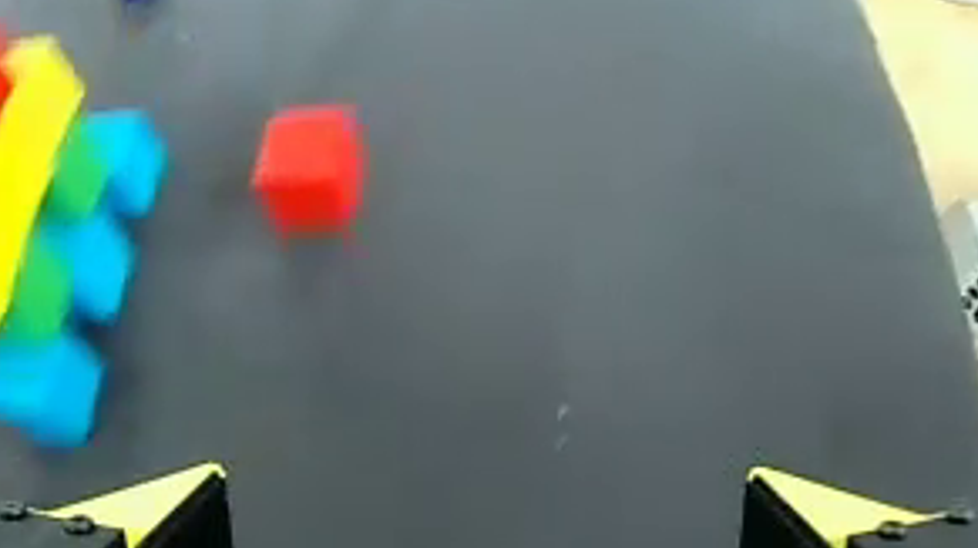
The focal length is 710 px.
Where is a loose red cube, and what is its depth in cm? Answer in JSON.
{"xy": [307, 169], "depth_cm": 24.3}
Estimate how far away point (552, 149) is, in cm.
28.2
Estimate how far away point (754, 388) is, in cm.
22.3
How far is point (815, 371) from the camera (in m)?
0.224
